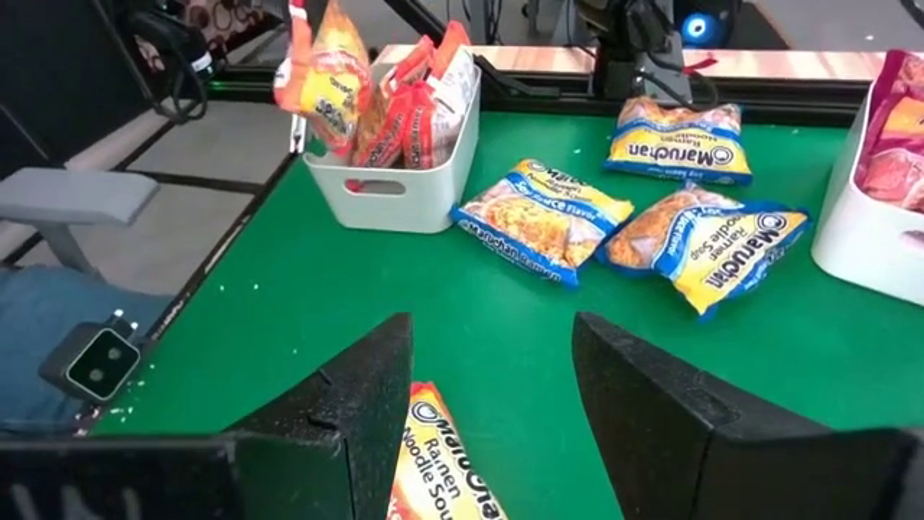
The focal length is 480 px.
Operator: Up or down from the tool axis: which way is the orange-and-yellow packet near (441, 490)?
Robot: down
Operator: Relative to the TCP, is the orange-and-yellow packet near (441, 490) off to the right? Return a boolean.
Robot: false
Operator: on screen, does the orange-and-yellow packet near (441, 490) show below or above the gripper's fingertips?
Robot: below
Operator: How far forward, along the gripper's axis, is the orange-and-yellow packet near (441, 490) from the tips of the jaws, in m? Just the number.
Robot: 0.102
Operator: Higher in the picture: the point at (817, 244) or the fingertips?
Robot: the point at (817, 244)
